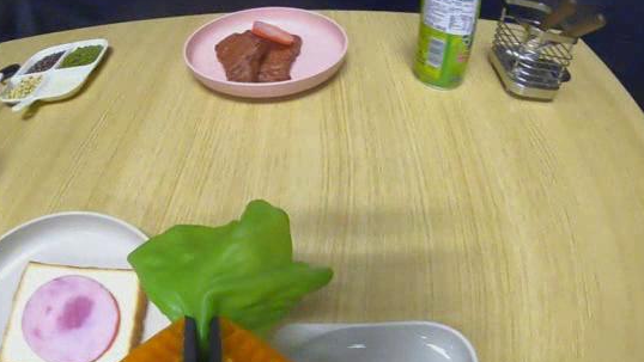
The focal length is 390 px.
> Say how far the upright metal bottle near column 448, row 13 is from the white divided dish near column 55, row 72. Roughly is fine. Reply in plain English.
Going straight from the upright metal bottle near column 448, row 13 to the white divided dish near column 55, row 72 covers 51 centimetres.
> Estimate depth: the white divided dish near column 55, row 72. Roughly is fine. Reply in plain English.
From the lens, the white divided dish near column 55, row 72 is about 44 centimetres away.
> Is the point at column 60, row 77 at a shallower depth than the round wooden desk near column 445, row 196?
no
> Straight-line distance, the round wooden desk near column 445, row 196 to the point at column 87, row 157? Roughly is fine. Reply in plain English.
In the real scene, the round wooden desk near column 445, row 196 and the point at column 87, row 157 are separated by 34 centimetres, point to point.
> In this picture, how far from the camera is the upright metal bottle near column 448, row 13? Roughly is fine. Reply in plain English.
Measured from the camera, the upright metal bottle near column 448, row 13 is 33 centimetres away.
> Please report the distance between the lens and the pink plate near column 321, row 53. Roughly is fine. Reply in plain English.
Relative to the camera, the pink plate near column 321, row 53 sits at a depth of 46 centimetres.
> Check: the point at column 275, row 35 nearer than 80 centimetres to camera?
yes
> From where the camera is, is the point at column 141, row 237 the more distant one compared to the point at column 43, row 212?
no
